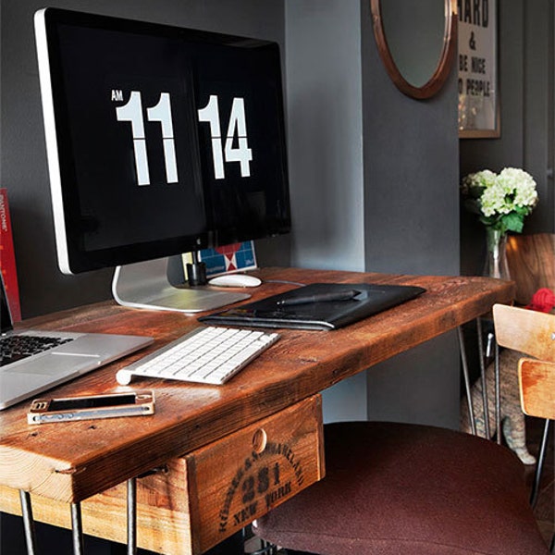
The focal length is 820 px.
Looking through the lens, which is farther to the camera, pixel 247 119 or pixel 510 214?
pixel 510 214

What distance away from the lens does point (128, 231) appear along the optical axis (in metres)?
1.39

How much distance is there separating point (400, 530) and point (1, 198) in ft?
2.87

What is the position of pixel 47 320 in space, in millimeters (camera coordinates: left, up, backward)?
(407, -76, -1444)

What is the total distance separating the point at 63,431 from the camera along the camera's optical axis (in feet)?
2.67

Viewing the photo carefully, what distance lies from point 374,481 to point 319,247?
3.25ft

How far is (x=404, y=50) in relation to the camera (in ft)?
7.30

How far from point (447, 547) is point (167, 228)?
2.38 ft

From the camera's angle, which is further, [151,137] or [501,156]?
[501,156]

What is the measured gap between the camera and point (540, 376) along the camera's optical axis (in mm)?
1146

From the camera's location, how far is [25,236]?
156cm

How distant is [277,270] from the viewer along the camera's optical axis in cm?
203

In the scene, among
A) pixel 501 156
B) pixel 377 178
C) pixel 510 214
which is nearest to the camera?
pixel 377 178

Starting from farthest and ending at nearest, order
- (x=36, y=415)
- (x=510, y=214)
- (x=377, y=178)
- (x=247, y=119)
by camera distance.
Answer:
(x=510, y=214), (x=377, y=178), (x=247, y=119), (x=36, y=415)

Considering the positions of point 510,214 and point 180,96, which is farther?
point 510,214

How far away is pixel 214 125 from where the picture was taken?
62.8 inches

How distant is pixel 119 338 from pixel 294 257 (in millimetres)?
1098

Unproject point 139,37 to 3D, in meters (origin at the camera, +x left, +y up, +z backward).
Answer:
(0.24, 0.41, -1.40)

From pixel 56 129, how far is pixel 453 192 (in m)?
1.50

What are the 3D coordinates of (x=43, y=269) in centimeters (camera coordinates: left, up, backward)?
(46, 2, -160)

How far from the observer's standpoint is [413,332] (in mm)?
1334

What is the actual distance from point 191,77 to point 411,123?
897mm

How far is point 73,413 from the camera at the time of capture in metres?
0.85
